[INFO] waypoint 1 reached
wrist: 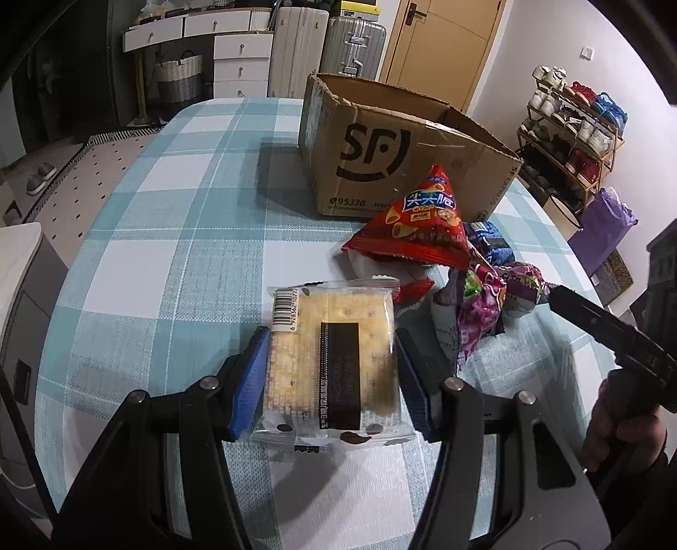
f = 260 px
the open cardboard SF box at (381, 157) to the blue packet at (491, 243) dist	13.4 centimeters
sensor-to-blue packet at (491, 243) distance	21.5 centimeters
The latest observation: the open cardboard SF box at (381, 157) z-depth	18.4 centimeters
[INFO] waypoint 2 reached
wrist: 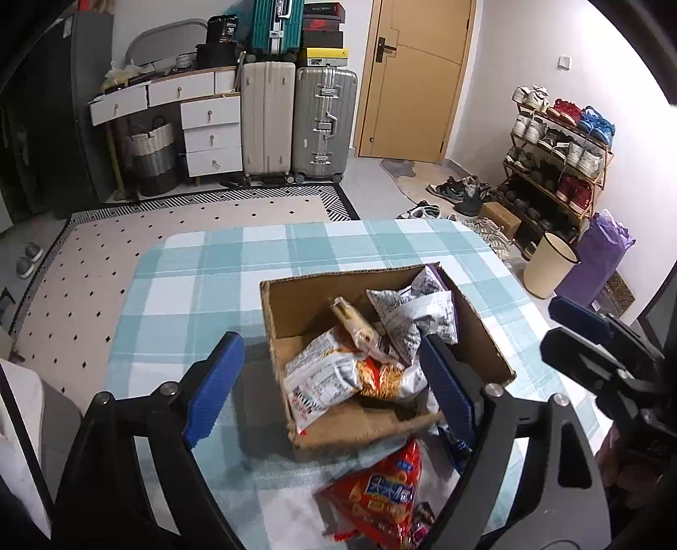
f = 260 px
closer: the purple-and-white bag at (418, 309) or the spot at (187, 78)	the purple-and-white bag at (418, 309)
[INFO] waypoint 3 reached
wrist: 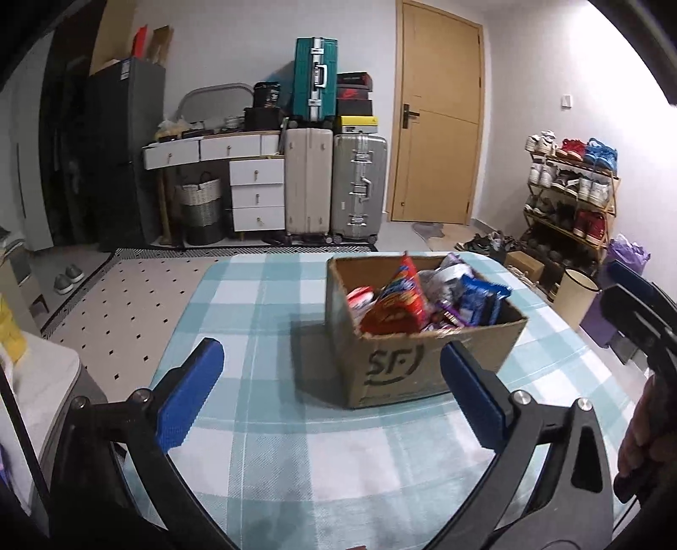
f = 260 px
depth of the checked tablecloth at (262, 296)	42.2 centimeters
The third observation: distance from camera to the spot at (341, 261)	32.7 centimeters
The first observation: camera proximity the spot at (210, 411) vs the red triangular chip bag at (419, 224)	the spot at (210, 411)
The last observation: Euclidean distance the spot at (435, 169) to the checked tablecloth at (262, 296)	215.8 centimeters
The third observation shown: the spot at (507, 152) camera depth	174.9 centimeters
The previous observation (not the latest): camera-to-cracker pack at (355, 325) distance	21.7 centimeters
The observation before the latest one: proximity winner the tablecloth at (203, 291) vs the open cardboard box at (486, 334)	the open cardboard box
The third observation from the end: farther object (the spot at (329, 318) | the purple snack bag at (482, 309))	the purple snack bag at (482, 309)
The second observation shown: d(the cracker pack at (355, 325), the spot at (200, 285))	24.9 centimeters
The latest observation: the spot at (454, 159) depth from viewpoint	205.0 centimeters
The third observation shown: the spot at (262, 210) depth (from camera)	160.9 centimeters
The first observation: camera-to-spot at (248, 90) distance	126.1 centimeters
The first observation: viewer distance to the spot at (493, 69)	149.5 centimeters
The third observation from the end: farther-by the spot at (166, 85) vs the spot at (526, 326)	87.2 centimeters
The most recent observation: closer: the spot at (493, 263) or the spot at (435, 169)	the spot at (493, 263)
